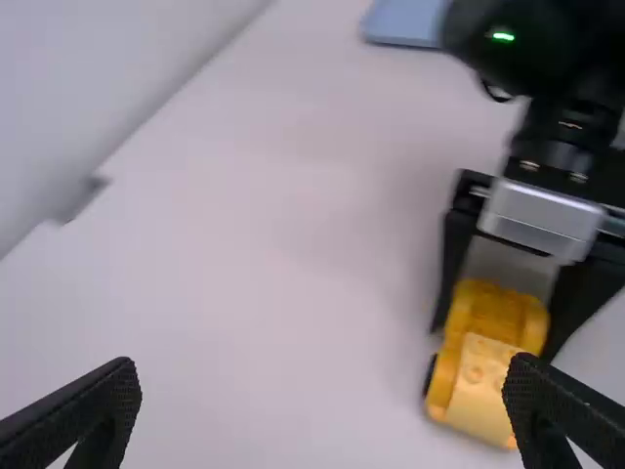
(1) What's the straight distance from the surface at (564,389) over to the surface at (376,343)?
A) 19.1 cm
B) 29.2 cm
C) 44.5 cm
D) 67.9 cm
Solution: A
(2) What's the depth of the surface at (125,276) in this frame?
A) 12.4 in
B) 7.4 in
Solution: A
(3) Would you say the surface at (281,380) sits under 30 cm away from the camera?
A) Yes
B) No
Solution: A
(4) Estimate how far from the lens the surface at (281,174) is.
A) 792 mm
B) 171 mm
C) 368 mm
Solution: C
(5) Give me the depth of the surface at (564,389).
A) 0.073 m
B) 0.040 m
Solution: A
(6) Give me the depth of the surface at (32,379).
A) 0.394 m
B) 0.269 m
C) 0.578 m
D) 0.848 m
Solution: B
